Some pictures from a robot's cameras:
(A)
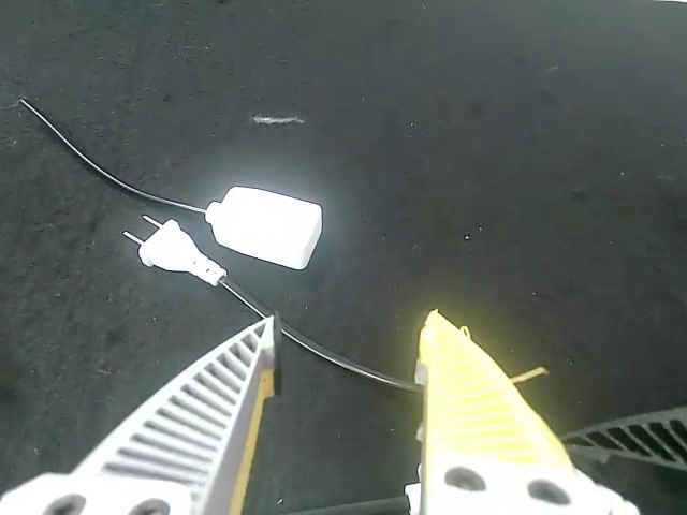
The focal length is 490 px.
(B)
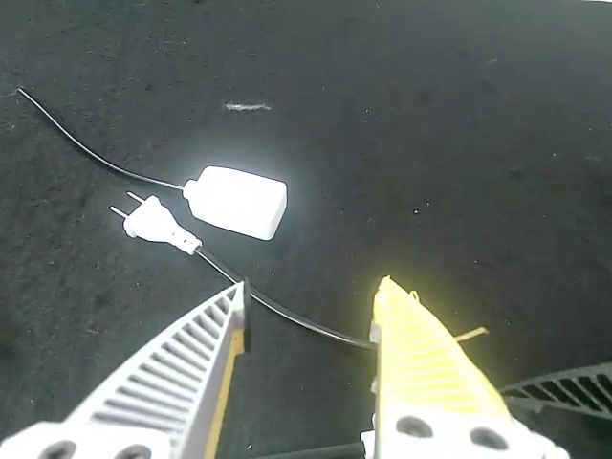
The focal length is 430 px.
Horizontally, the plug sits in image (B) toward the left.
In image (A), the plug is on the left.
